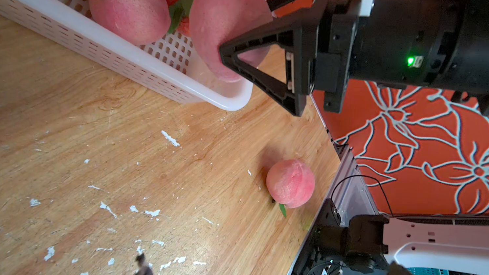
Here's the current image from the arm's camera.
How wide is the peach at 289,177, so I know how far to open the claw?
3.0 inches
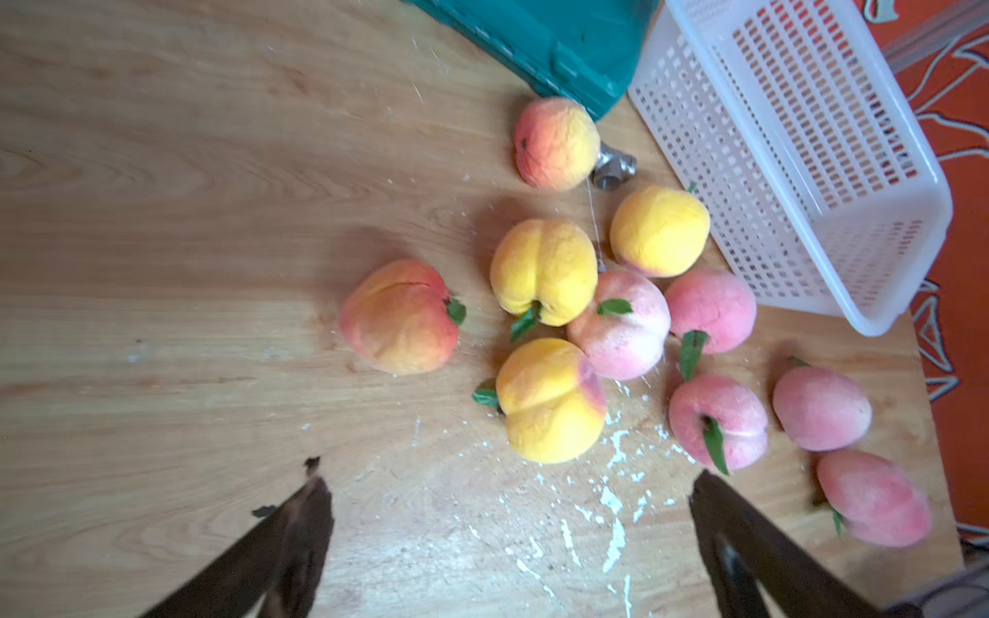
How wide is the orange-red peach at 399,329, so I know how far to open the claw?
2.6 inches
